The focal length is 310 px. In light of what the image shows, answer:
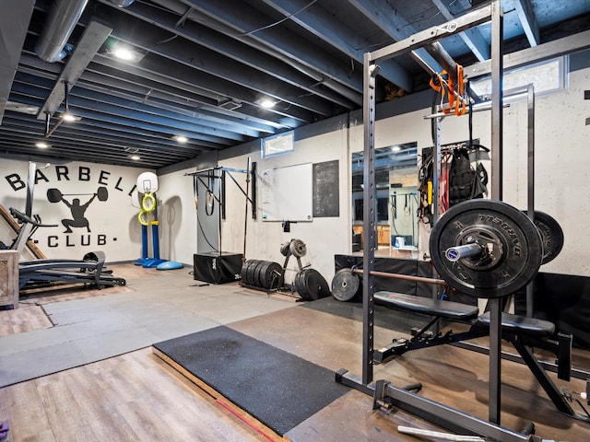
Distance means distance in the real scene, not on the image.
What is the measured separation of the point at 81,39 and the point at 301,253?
152 inches

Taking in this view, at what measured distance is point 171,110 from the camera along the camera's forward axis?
190 inches

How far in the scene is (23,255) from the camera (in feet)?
23.5

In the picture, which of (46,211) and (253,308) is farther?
(46,211)

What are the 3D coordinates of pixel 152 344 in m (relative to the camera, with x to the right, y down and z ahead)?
(-1.38, 1.20, 3.03)

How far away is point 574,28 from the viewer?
3031 mm

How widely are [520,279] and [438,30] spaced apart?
1393 mm

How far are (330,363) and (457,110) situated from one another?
85.3 inches

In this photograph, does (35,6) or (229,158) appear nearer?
(35,6)

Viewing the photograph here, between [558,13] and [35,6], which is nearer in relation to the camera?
[35,6]

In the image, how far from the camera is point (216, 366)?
2512mm

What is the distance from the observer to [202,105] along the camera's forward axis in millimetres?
4590

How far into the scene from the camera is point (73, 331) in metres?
3.51

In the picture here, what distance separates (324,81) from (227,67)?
3.82 ft

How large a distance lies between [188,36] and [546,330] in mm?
3523

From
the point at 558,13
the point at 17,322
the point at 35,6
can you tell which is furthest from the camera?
the point at 17,322

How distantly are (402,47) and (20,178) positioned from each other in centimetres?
907

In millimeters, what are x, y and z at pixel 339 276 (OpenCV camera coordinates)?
(659, 822, 4617)

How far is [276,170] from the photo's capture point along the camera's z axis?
19.5ft

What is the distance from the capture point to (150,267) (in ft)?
27.2

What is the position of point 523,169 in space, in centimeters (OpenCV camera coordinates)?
(237, -53, 325)

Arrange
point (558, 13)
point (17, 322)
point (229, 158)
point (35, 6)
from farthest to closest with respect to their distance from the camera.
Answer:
point (229, 158), point (17, 322), point (558, 13), point (35, 6)

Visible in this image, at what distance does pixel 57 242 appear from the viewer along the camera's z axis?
802 centimetres
